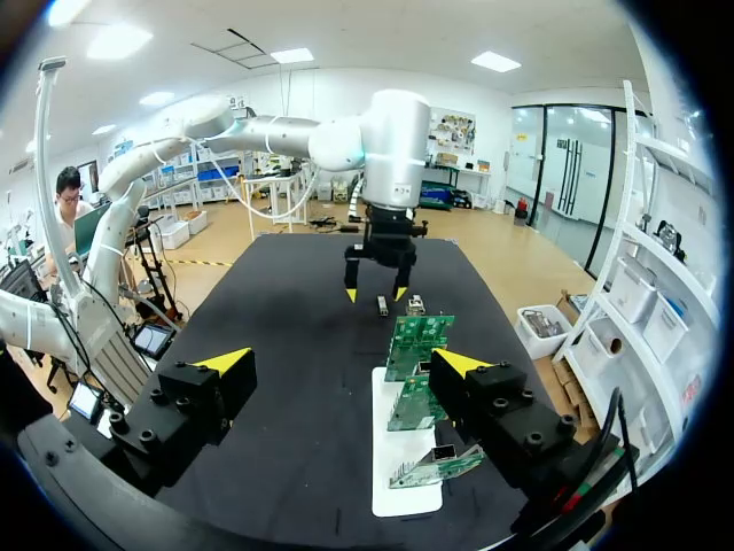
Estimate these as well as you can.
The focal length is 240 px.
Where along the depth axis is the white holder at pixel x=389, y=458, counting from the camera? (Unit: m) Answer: 0.22 m.
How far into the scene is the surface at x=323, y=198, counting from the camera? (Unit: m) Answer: 3.75 m.
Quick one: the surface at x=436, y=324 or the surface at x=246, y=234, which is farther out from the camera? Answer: The surface at x=246, y=234.
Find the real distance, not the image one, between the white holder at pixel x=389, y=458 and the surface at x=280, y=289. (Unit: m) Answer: 0.41 m.
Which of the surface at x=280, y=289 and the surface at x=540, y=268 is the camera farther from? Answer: The surface at x=540, y=268.
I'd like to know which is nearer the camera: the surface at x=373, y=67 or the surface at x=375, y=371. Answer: The surface at x=375, y=371.
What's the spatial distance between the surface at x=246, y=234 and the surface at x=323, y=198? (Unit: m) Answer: 1.53 m.
